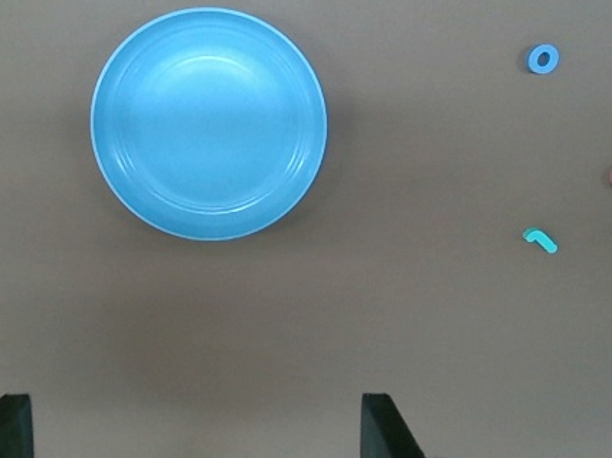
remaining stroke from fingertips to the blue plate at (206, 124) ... 33.2 centimeters
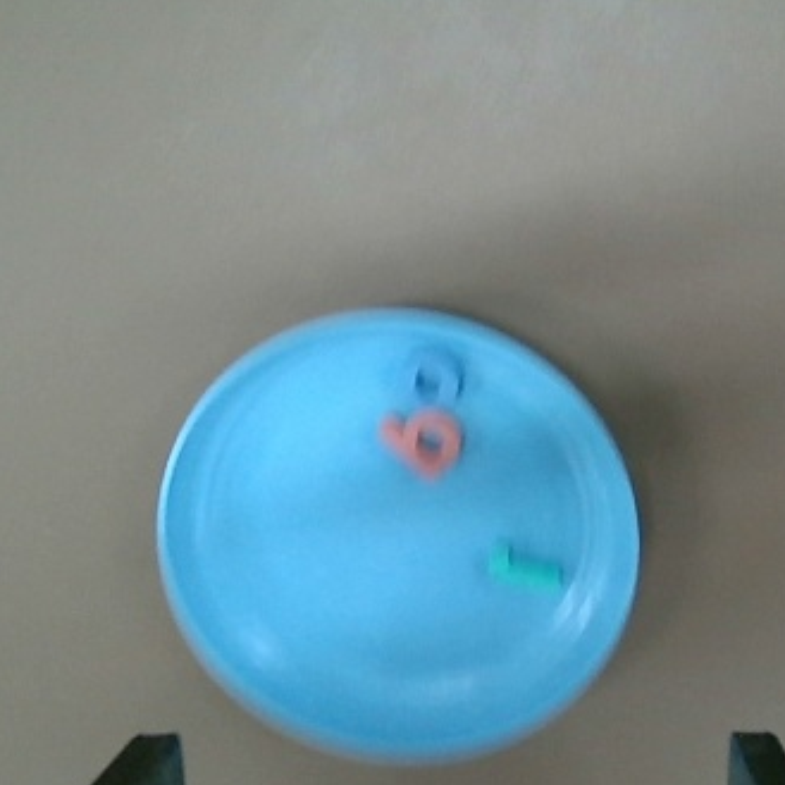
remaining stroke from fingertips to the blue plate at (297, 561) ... 23.6 centimeters
